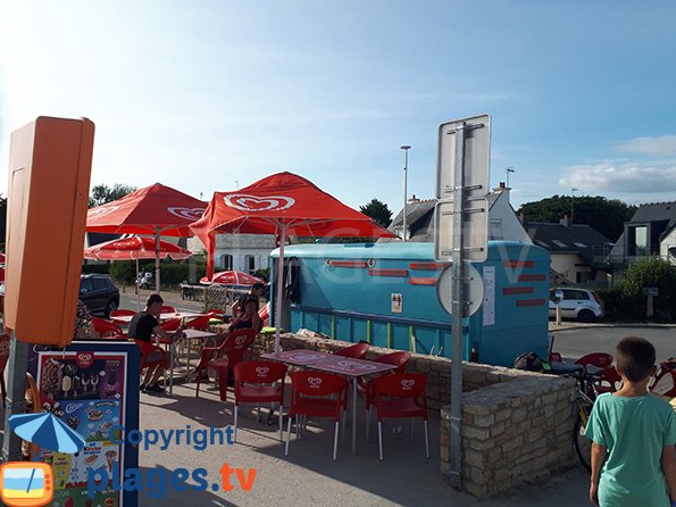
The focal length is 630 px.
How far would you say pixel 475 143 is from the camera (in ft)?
18.9

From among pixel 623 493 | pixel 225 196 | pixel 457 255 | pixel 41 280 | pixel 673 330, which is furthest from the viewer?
pixel 673 330

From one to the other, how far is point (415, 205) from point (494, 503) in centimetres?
4437

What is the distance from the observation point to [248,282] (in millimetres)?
20091

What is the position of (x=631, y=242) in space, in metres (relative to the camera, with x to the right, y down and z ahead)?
(22.26, -0.82, 47.52)

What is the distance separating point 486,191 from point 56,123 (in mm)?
3712

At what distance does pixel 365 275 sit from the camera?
11602 millimetres

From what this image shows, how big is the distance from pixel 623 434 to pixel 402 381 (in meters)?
3.33

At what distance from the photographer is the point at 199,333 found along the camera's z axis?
32.6 feet

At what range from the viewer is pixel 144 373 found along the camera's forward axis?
32.4 ft

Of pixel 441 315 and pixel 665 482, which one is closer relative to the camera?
pixel 665 482

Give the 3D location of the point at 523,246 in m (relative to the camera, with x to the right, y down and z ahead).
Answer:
(3.03, -0.12, 10.25)

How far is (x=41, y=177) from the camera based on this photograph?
9.27 ft

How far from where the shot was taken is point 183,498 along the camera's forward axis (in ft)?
17.5

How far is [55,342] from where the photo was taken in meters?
2.83

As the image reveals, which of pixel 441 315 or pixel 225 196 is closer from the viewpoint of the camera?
pixel 225 196

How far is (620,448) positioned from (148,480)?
413 centimetres

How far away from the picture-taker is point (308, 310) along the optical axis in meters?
12.8

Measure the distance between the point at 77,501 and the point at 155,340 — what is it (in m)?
5.94

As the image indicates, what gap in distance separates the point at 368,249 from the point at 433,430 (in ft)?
15.3

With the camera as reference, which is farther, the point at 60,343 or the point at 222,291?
the point at 222,291

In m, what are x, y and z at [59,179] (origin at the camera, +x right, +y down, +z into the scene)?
(-1.27, -0.34, 2.86)

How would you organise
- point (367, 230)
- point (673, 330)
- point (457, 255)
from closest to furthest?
point (457, 255) < point (367, 230) < point (673, 330)
